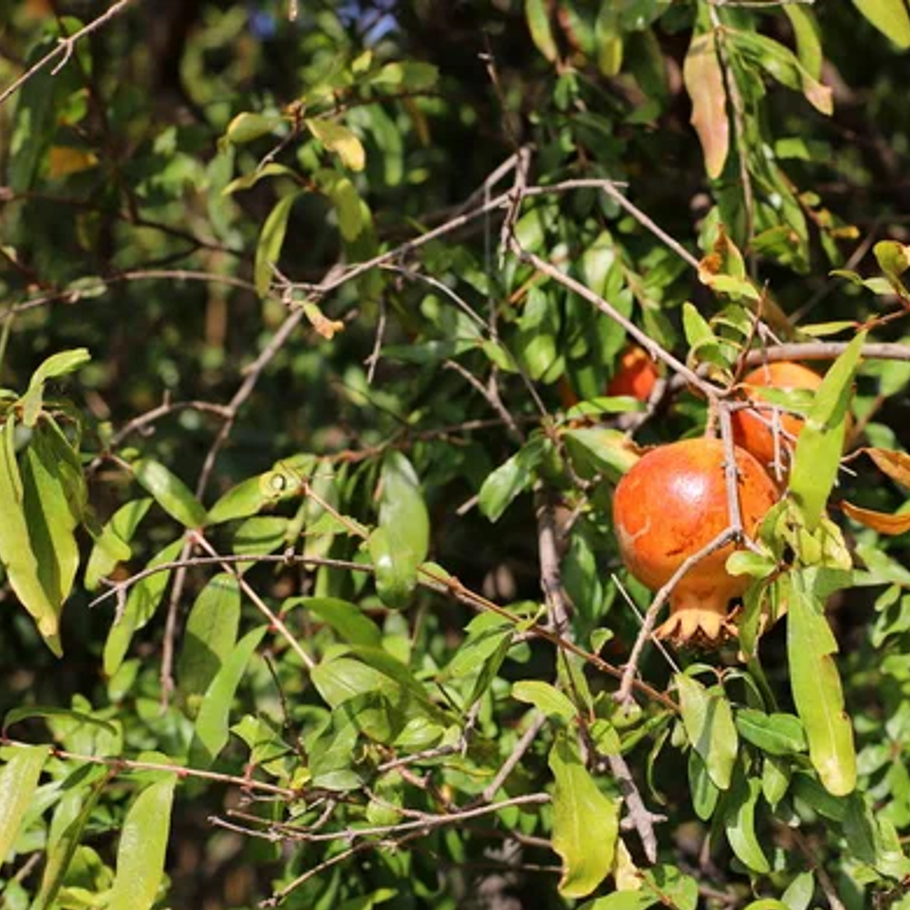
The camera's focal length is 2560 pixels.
Exceeds 0.03 m in width: the narrow pointed leaf located at (820, 684)?
No.

Determine whether the pomegranate located at (684, 528) is narrower than 0.022 m.
No.

How far does the narrow pointed leaf located at (820, 684) extend at its longest? Give it in m. No need to be exact.
0.08 m.

The pomegranate located at (684, 528) — real length? Give it in m. No need to be exact.
0.07 m.

